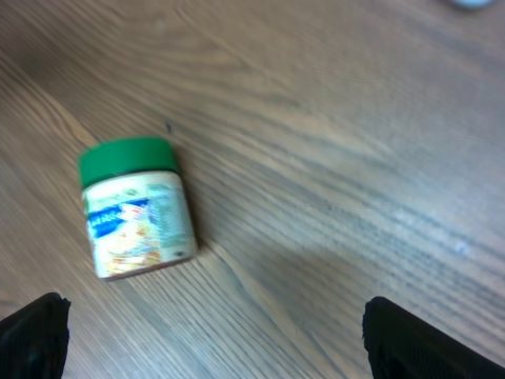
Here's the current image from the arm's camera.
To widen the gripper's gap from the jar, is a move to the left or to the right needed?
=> Right.
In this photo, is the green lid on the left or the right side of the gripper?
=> Left.
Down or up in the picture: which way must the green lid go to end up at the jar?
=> Down.
